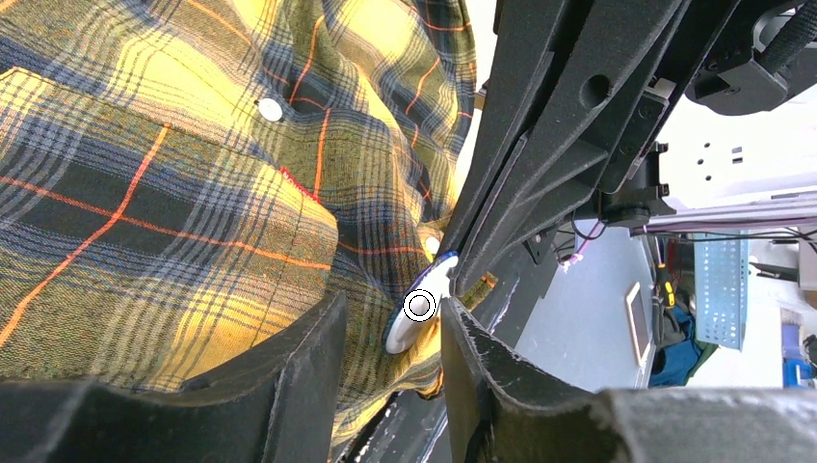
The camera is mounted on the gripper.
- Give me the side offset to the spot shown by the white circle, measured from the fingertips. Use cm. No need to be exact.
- 1 cm to the right.
